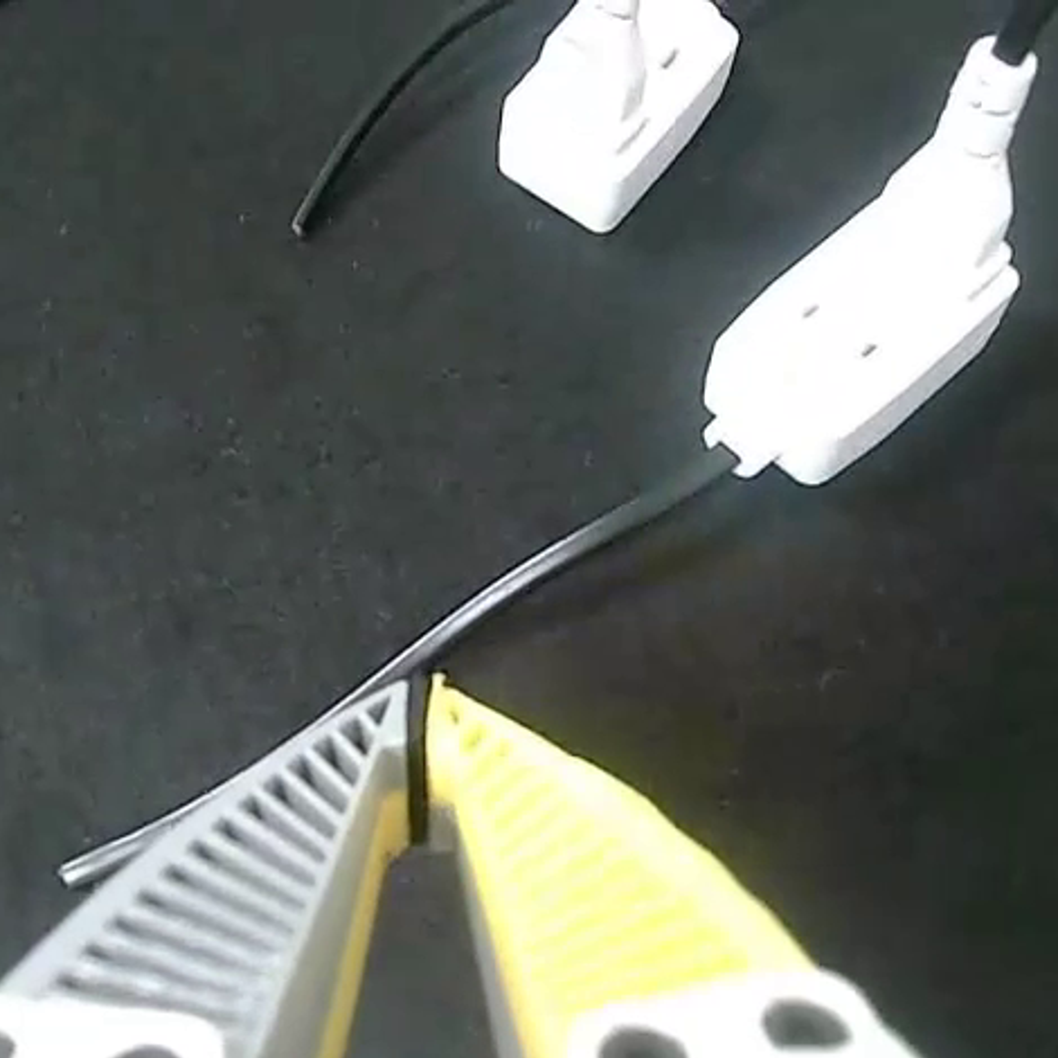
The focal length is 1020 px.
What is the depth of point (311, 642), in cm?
18.0
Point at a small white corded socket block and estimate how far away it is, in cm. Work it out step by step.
Location: (626, 77)
Edge pixels: (544, 45), (685, 143)
Size in pixels = √((685 - 544)² + (143 - 45)²) = 172 px
True size ≈ 3.5 cm
Depth = focal length × true size / size in pixels = 1020 × 3.5 / 172 = 20.8 cm
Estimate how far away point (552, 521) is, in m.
0.184
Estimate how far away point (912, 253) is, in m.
0.168
